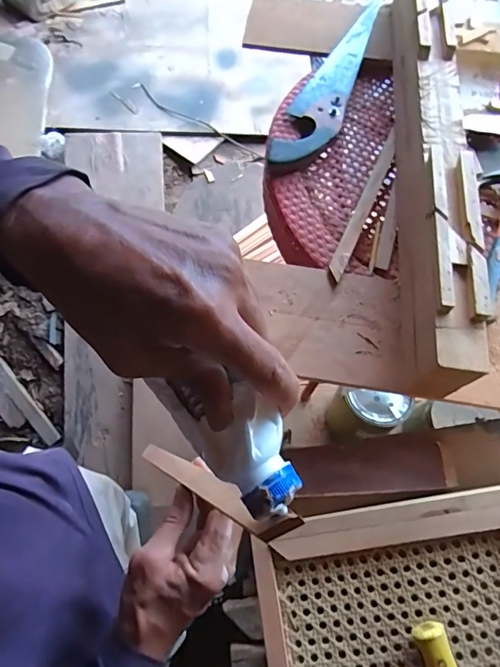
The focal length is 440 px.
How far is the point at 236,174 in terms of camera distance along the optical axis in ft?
4.837

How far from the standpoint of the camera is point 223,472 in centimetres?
23.8

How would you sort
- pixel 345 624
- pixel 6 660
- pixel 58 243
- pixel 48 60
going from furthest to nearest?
pixel 48 60 → pixel 345 624 → pixel 6 660 → pixel 58 243

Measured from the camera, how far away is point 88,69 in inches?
61.69

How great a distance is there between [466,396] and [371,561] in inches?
8.26

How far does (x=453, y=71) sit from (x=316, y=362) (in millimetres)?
453

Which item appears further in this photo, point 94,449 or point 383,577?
point 94,449

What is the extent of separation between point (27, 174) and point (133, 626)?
330mm

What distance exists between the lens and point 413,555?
19.03 inches

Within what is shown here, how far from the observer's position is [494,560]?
0.469m

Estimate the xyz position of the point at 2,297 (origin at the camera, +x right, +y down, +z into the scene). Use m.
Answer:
(-0.771, -0.115, 1.360)

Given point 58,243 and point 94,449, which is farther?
point 94,449

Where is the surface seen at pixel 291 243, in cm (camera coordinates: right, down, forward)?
(5.8, -12.9, 61.5)

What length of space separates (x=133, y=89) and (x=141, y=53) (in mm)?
215

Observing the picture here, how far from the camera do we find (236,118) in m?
1.513

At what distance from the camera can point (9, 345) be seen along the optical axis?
1347 mm

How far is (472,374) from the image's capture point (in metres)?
0.438

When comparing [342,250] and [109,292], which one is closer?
[109,292]

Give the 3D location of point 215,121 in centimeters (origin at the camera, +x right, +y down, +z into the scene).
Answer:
(-12.2, -74.8, 150.1)

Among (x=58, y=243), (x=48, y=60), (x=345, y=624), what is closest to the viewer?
(x=58, y=243)

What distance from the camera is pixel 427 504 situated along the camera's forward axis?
19.39 inches

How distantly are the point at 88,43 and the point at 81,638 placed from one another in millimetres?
1911

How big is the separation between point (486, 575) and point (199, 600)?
30.4cm
